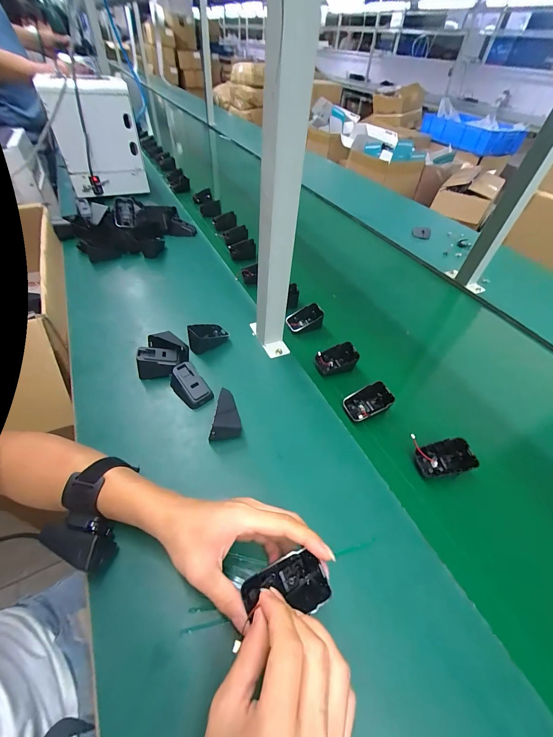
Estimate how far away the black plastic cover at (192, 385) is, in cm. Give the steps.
Opposite edges: (174, 367), (203, 405)
True size ≈ 7.5 cm
Size in pixels = √((203 - 174)² + (405 - 367)²) = 48 px
Focal length ≈ 300 px
Depth = focal length · true size / size in pixels = 300 · 7.5 / 48 = 46.9 cm
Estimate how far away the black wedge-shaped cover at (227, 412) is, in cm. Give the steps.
Opposite edges: (224, 388), (211, 443)
True size ≈ 8.2 cm
Size in pixels = √((224 - 211)² + (443 - 388)²) = 57 px
Depth = focal length · true size / size in pixels = 300 · 8.2 / 57 = 43.2 cm
